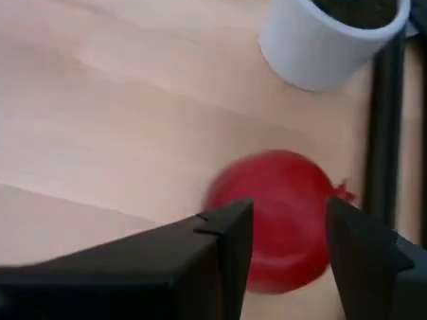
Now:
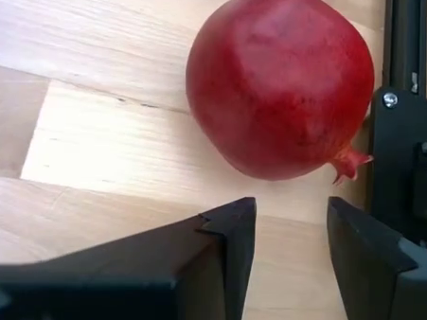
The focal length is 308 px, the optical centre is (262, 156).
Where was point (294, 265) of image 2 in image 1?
out of view
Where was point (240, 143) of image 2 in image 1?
out of view
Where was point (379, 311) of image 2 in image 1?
on the gripper
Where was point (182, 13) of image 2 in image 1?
hidden
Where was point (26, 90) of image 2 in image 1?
out of view
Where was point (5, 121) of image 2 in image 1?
out of view
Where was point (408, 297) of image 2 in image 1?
on the gripper
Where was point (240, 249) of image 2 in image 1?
on the gripper
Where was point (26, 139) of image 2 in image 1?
out of view
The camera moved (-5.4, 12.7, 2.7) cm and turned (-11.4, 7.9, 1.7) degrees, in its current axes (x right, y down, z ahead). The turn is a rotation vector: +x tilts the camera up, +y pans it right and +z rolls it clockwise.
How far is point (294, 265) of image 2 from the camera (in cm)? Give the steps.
Same point in image 1: out of view, so can't triangulate
Depth: about 17.3 cm
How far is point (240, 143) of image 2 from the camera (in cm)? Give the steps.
Same point in image 1: out of view, so can't triangulate
Depth: about 11.9 cm
